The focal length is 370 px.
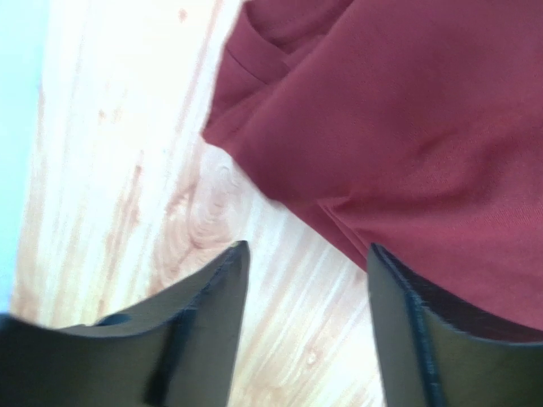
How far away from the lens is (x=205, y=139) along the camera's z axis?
0.762 feet

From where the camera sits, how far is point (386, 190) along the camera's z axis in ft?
0.563

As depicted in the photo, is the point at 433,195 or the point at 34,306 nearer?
the point at 433,195

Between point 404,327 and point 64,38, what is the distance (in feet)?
0.916

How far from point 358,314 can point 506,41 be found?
16.6 cm

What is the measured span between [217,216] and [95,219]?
0.105m

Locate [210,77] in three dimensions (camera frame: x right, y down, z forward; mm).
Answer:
(-36, -76, 225)

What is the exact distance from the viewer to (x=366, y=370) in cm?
23.3

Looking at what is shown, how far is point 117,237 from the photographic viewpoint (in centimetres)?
28.7

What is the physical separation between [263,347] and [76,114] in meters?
0.211

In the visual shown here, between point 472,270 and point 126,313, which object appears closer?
point 126,313

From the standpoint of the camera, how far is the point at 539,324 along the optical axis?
5.86 inches

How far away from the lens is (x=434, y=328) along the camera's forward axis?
68mm

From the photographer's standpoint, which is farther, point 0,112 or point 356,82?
point 0,112

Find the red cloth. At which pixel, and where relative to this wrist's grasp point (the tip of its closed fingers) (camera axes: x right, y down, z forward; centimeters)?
(470, 144), offset (7.1, -4.6, 0.2)

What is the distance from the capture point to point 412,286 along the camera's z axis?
0.305ft

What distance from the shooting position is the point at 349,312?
0.228 meters

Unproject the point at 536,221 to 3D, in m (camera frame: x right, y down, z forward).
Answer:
(0.112, 0.008, 0.144)
